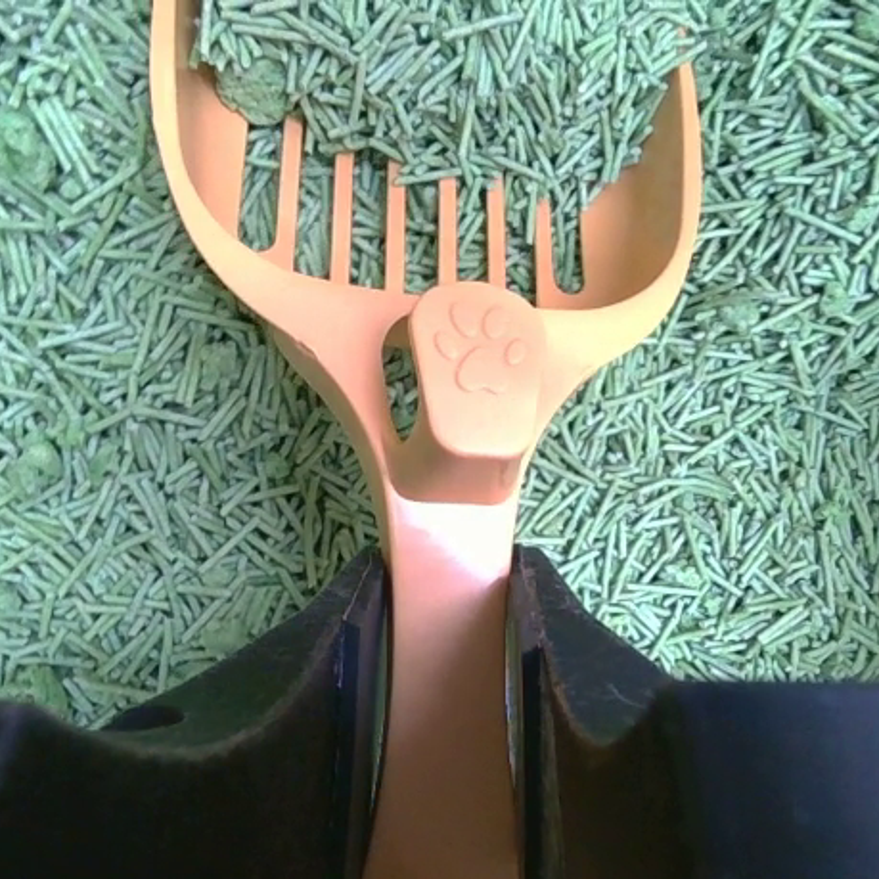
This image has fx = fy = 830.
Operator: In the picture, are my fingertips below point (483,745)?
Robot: no
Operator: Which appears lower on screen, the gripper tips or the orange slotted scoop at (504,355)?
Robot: the gripper tips
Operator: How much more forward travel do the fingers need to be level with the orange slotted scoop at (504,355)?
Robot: 0.6 cm
